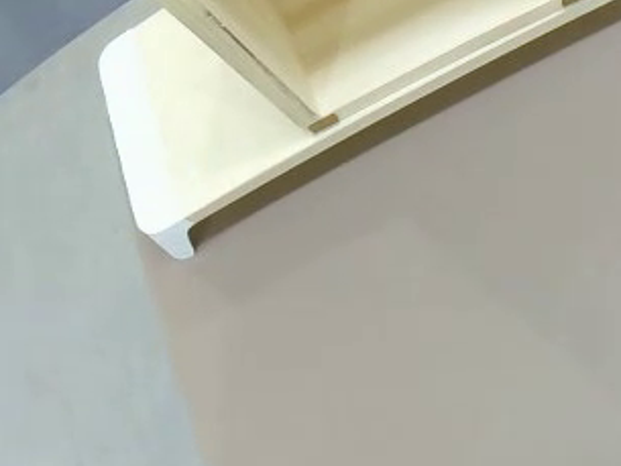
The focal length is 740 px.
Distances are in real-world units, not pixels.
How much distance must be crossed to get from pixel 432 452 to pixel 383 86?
250 millimetres

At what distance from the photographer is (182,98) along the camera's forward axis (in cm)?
57.6

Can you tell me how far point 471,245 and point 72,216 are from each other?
1375 millimetres

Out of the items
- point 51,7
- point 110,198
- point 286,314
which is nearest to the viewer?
point 286,314

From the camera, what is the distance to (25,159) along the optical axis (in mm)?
1814

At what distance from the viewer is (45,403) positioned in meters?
1.609

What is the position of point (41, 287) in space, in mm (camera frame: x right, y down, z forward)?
(-646, 123, 1689)

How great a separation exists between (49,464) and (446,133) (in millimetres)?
1389

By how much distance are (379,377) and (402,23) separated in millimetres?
246

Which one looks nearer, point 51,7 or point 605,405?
point 605,405

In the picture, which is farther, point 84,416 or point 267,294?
point 84,416

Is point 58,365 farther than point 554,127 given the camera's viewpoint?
Yes

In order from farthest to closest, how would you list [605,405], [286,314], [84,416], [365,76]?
[84,416]
[286,314]
[365,76]
[605,405]

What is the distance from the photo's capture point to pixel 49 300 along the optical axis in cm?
167.1

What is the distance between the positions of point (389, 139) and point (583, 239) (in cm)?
16.2

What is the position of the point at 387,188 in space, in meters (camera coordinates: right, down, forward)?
(0.056, -0.033, 0.539)

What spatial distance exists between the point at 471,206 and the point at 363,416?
0.166 m

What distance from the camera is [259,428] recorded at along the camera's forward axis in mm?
535

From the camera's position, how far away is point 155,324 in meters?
1.542

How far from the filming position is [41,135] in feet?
5.939

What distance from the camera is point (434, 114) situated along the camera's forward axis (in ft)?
1.768

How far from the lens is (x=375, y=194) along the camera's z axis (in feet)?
1.779

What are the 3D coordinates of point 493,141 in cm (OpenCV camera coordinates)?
(13.0, -6.7, 51.6)
